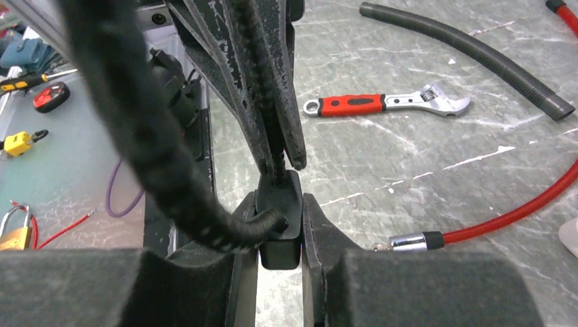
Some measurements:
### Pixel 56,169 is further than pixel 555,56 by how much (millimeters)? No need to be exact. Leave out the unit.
132

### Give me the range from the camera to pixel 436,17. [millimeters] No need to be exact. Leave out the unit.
552

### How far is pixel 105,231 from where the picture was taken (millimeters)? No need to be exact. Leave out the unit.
483

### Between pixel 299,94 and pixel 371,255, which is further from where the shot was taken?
pixel 299,94

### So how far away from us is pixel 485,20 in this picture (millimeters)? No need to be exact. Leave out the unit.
521

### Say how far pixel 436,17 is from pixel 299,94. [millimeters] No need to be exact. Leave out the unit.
299

